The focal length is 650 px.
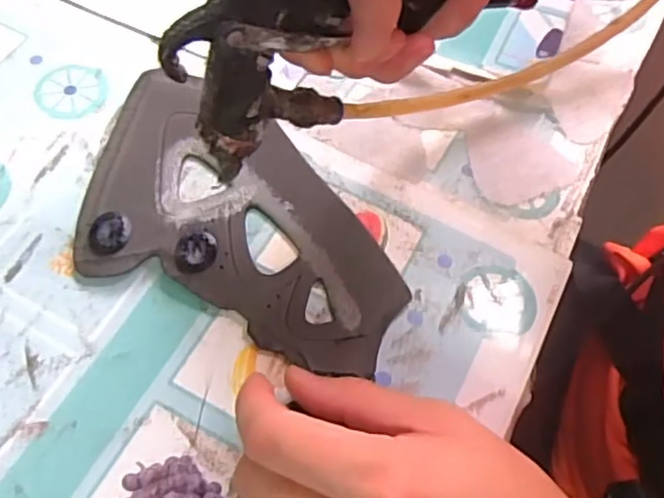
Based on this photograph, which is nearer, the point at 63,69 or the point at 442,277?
the point at 442,277

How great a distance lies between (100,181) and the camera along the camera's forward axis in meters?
0.34

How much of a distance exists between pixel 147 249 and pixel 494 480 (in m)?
0.19

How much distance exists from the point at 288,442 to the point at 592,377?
29.5cm

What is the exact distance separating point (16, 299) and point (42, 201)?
54 mm

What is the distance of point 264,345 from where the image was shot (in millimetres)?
305

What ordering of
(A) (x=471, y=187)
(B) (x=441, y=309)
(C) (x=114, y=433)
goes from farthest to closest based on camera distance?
(A) (x=471, y=187)
(B) (x=441, y=309)
(C) (x=114, y=433)

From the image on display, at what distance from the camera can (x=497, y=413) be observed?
294 mm

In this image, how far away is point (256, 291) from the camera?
0.32m

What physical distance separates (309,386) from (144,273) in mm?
106

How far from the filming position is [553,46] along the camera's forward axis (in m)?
0.41

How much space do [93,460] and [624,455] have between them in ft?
1.03

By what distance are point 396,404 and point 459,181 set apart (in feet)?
0.48

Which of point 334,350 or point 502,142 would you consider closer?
point 334,350

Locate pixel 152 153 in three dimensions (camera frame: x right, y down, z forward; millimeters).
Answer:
(-96, -51, 353)

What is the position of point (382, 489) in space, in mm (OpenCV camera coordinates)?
(16, 78, 211)

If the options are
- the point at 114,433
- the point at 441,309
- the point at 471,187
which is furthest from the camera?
the point at 471,187

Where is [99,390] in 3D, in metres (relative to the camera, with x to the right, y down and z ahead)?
(-0.103, 0.063, 0.293)

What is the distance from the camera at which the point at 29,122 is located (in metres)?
0.36

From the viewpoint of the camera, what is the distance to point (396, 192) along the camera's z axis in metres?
0.35

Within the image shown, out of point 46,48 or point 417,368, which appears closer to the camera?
point 417,368

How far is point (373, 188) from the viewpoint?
0.35 meters

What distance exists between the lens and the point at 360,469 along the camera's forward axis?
0.21 meters
